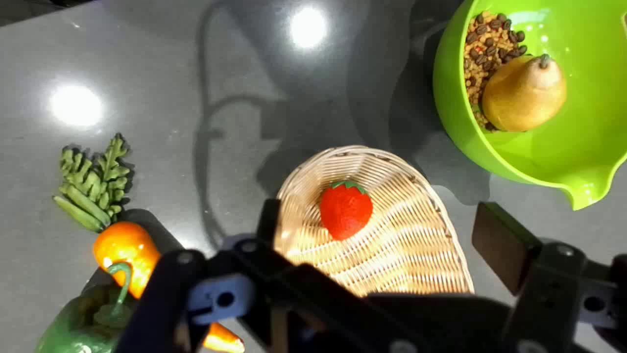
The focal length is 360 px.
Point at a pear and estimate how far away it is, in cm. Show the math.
Location: (524, 95)
Edge pixels: (507, 63), (539, 126)
Size in pixels = sqrt((539 - 507)^2 + (126 - 63)^2) = 71 px
Actual size: about 6.2 cm
Distance from the camera = focal length * actual size / size in pixels = 360 * 6.2 / 71 = 31.4 cm
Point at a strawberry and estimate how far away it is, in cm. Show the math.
Location: (345, 210)
Edge pixels: (322, 225), (365, 190)
Size in pixels = sqrt((365 - 322)^2 + (225 - 190)^2) = 55 px
Actual size: about 4.6 cm
Distance from the camera = focal length * actual size / size in pixels = 360 * 4.6 / 55 = 30.1 cm
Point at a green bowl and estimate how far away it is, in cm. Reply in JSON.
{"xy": [453, 113], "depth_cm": 28.6}
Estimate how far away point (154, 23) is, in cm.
30.1
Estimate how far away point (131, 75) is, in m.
0.30
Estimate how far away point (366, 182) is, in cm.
31.6
